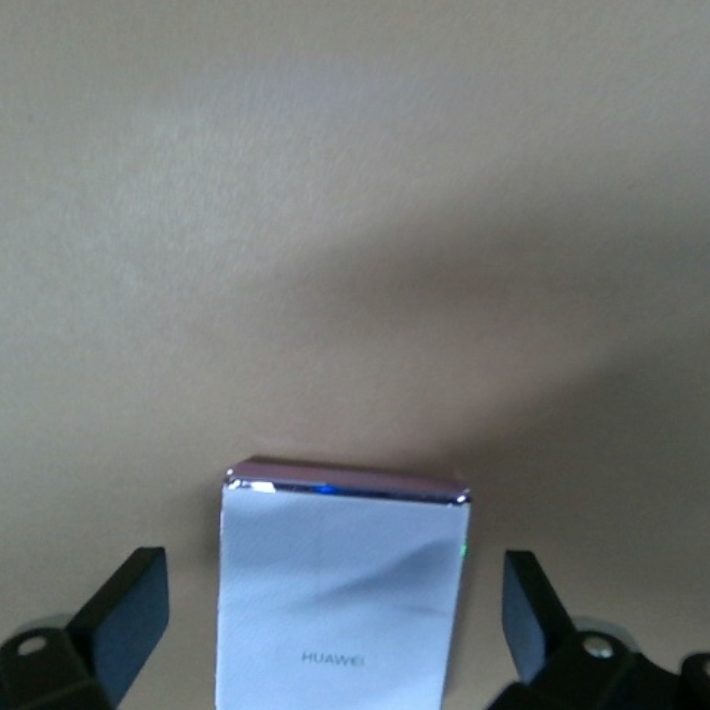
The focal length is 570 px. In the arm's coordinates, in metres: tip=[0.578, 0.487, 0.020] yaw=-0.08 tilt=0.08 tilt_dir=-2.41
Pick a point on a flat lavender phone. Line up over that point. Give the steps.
Flat lavender phone: pixel (342, 593)
Spot straight below the gripper: (343, 556)
Gap right in the picture ≈ -0.001 m
Gap up in the picture ≈ -0.012 m
Picture right, in the arm's axes = (cos(yaw), sin(yaw)) = (cos(-0.08), sin(-0.08)) = (0.997, -0.080)
Picture up, in the arm's axes = (-sin(yaw), cos(yaw)) = (0.080, 0.997)
Move = gap right · picture right + gap up · picture up = -0.001 · (0.997, -0.080) + (-0.012) · (0.080, 0.997) = (-0.002, -0.012) m
Target = tip + move = (0.578, 0.487) + (-0.002, -0.012) = (0.576, 0.475) m
Distance to move = √((-0.002)² + (-0.012)²) = 0.012 m
Lined up already (within 0.02 m)? 0.012 < 0.02, so yes
